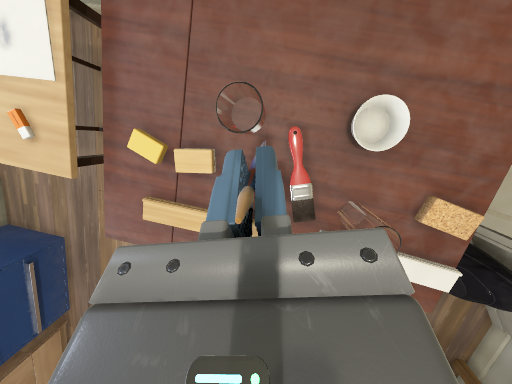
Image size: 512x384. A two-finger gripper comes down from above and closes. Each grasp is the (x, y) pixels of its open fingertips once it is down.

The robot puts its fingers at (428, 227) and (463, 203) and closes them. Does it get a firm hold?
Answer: Yes

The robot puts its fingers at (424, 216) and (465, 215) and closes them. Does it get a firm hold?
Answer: No

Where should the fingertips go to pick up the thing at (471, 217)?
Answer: [[434, 231], [456, 200]]

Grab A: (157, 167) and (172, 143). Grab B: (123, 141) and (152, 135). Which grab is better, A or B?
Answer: A

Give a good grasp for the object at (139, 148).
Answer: [[148, 161], [159, 134]]

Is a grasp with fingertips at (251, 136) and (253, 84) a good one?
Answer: Yes

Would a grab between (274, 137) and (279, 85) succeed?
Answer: No

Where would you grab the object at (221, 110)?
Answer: [[218, 122], [247, 81]]

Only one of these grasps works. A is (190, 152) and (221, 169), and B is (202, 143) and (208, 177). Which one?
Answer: B

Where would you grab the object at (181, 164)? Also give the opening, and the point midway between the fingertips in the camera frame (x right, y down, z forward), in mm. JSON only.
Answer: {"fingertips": [[196, 144], [198, 175]], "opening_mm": 74, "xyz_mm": [-141, -75, 482]}

